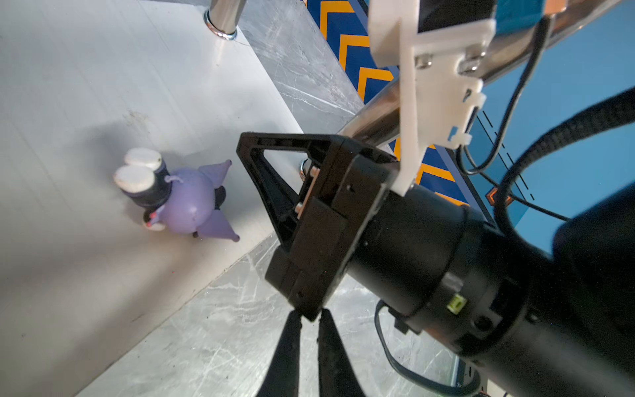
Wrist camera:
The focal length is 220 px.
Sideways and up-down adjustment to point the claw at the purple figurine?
0.067 m left, 0.034 m up

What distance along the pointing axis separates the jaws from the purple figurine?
about 0.041 m

